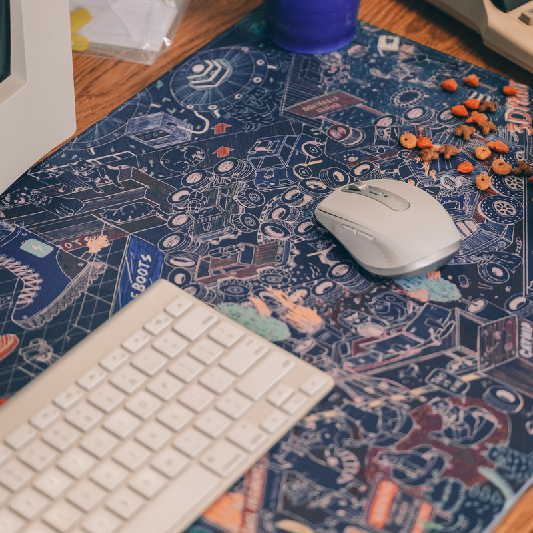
<question>Relative to the camera, is the surface at (456,29) nearer than the white wireless mouse?
(A) Yes
(B) No</question>
<answer>B</answer>
<question>From the camera's point of view, which is nearer: the surface at (511,178) or the keyboard key at (265,375)?
(A) the surface at (511,178)
(B) the keyboard key at (265,375)</question>
<answer>B</answer>
<question>Looking at this photo, what's the depth of the surface at (116,256)?
(A) 20.1 cm
(B) 34.9 cm
(C) 60.6 cm</question>
<answer>C</answer>
<question>please estimate depth for the surface at (354,193)
(A) 250.2 cm
(B) 61.0 cm
(C) 30.1 cm
(D) 123.6 cm</question>
<answer>B</answer>
<question>How far from the white wireless mouse at (390,227) is the keyboard key at (265,375)?
(A) 23.0 cm
(B) 13.4 cm</question>
<answer>B</answer>
